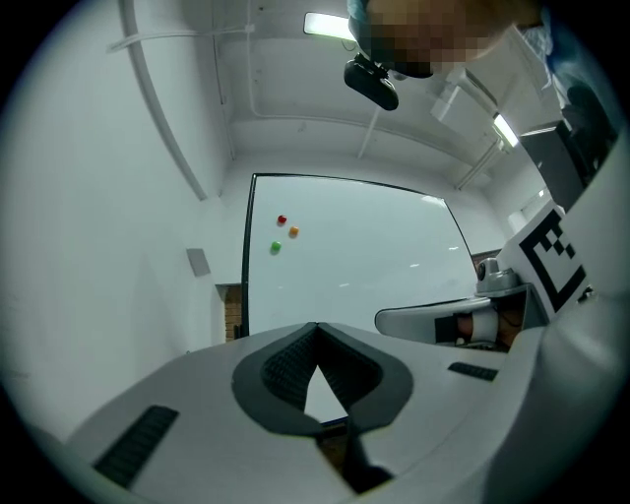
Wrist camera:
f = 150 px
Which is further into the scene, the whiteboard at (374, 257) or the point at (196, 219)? The more distant is the point at (196, 219).
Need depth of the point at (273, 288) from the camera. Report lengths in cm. Maybe 39.4 cm.
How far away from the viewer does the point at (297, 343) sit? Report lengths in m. Roughly 0.078 m.
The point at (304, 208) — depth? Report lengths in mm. Looks like 523 mm.
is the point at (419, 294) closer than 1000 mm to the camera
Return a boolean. True
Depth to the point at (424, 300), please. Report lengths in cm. Roughly 46.1 cm.
